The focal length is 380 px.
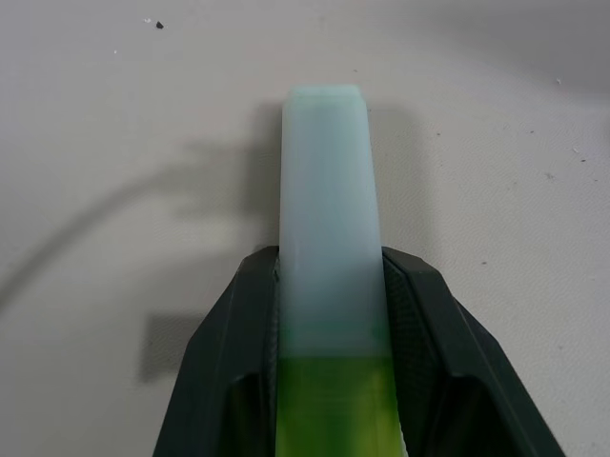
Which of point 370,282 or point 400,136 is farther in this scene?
point 400,136

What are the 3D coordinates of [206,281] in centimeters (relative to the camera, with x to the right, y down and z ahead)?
(-2.6, 1.4, 10.1)

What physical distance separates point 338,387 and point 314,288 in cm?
2.2

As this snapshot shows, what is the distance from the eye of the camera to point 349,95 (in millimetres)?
118

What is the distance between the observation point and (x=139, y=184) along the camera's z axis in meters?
0.112

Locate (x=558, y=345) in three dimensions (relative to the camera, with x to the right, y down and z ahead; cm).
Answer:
(6.7, 3.0, 9.8)

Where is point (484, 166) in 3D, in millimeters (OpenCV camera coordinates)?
(56, -20, 117)

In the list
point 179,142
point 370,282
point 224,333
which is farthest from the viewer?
point 179,142

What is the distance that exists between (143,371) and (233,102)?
0.084m

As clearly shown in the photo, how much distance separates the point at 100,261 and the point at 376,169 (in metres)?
0.083

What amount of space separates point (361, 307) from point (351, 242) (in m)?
0.017

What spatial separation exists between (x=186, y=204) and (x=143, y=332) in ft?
0.122

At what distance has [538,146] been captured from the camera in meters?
0.121

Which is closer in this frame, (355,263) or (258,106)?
(355,263)

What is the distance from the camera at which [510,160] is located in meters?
0.118

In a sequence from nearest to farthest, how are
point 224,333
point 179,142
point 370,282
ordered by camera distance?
point 224,333 → point 370,282 → point 179,142

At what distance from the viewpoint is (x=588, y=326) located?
0.100 m

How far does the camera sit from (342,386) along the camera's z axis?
0.079m

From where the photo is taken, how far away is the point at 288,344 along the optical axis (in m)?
0.081

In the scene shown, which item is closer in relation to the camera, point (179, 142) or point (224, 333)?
point (224, 333)

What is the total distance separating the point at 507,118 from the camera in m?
0.124

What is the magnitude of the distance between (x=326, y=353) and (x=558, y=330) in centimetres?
6.6

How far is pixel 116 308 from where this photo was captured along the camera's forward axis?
9.9 centimetres
